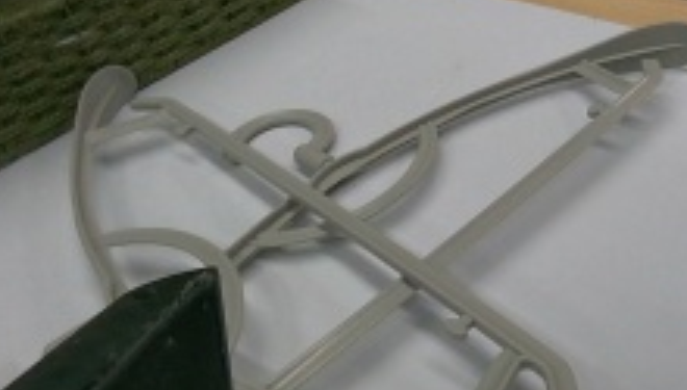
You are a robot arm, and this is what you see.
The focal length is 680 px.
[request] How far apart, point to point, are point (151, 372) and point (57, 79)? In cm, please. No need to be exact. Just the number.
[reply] 42
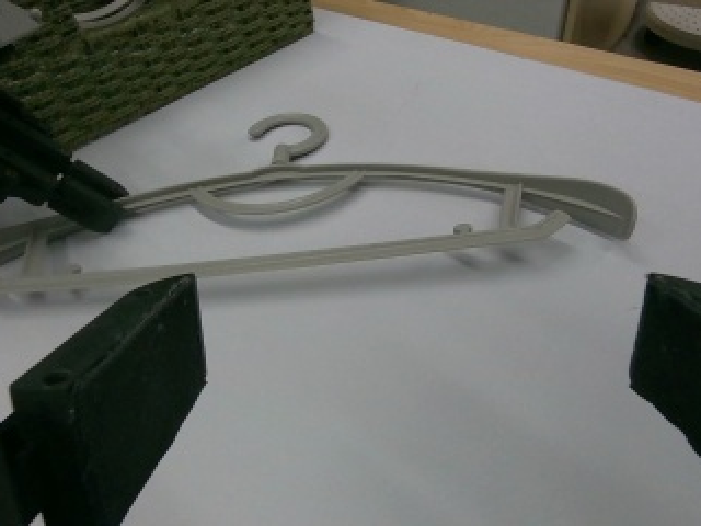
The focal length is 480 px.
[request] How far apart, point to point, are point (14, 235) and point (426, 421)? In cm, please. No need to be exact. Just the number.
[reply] 30
